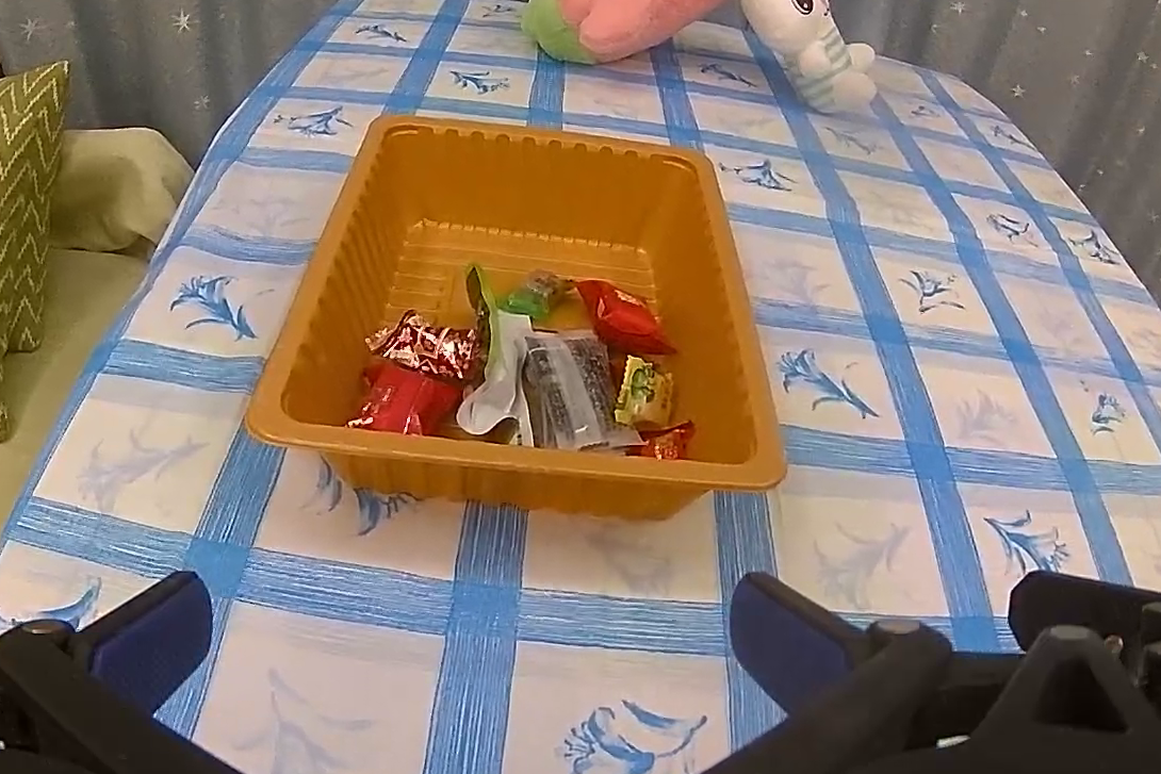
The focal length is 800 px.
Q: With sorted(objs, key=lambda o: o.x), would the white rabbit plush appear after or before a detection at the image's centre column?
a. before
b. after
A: b.
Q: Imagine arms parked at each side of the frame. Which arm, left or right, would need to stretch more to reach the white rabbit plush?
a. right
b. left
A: b.
